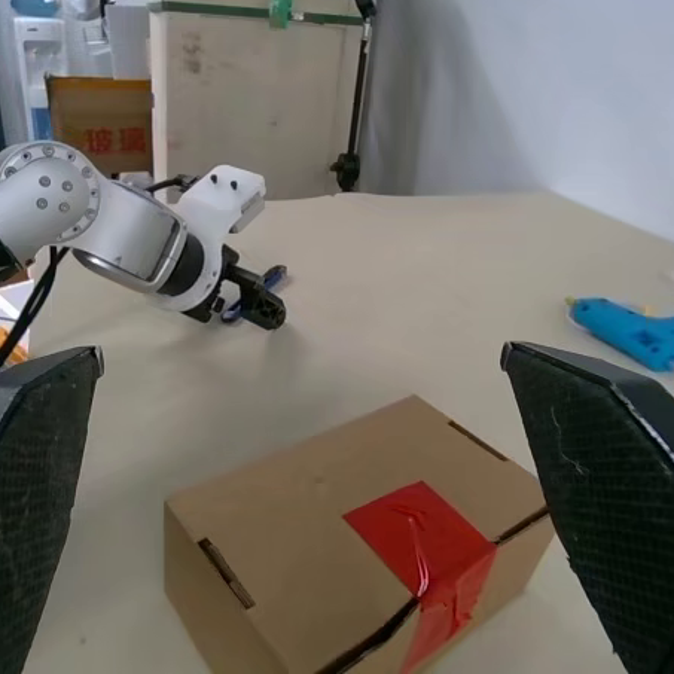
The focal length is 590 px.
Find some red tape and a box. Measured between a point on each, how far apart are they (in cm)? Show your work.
Red tape: pixel (442, 558), depth ≈ 21.6 cm
Box: pixel (359, 548), depth ≈ 21.8 cm
Difference in the image plane ≈ 3.1 cm
Depth difference = 21.8 − 21.6 = 0.2 cm
Straight-line distance = √(difference in the image plane² + depth difference²) = √(3.1² + 0.2²) = 3.1 cm
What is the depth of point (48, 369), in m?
0.082
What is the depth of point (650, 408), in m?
0.070
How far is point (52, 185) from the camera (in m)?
0.311
